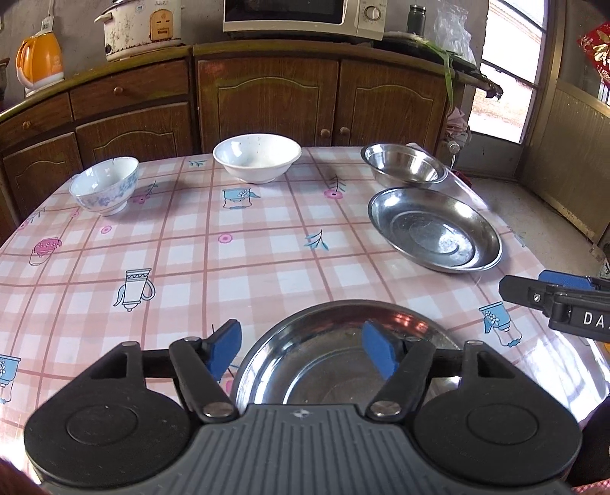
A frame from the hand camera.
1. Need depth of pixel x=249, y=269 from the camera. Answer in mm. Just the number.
327
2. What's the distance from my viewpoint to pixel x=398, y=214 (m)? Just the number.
0.437
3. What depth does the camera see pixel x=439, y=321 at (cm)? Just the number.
28.4
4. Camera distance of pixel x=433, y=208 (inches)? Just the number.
17.6
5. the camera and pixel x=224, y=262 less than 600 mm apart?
Yes
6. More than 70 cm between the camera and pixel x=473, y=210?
No
